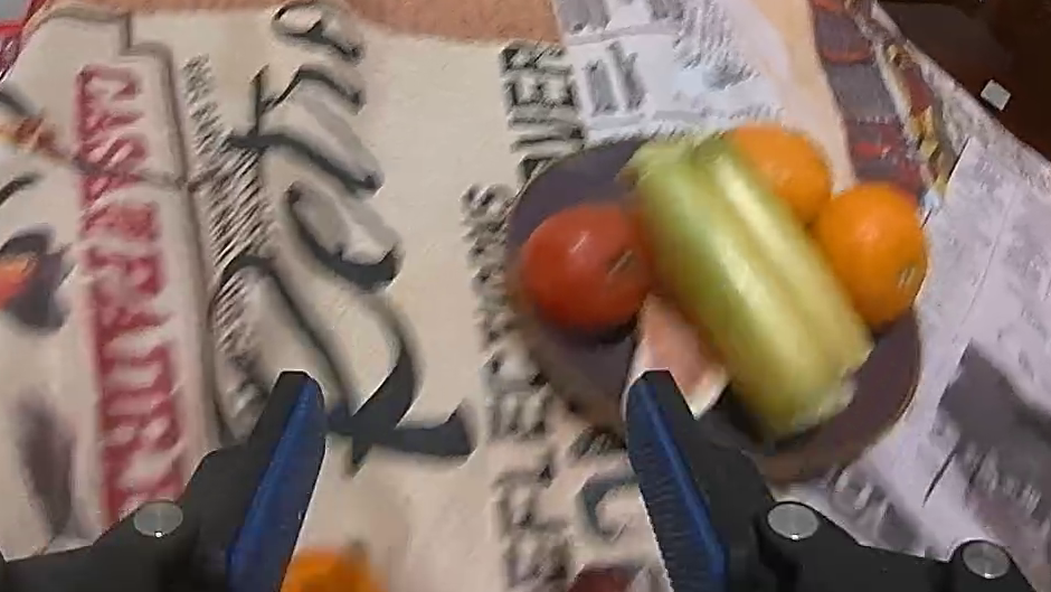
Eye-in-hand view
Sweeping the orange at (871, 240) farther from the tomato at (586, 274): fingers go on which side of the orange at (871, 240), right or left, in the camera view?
left
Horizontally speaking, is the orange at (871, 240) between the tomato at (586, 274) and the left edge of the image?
no
